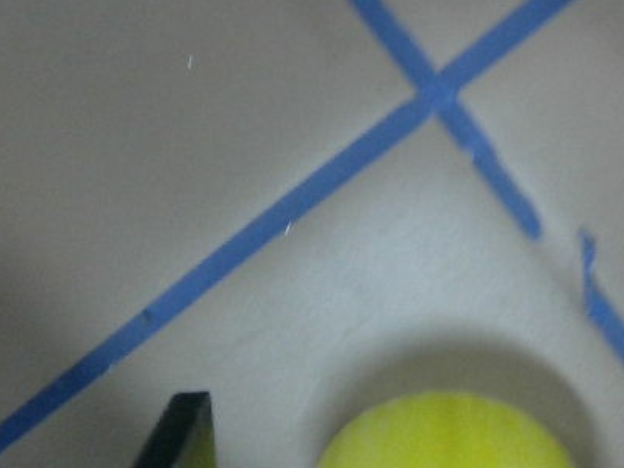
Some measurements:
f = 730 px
Please say distance from gripper finger tip until the tape seen at (444, 454). Tell me briefly.

approx 0.095 metres

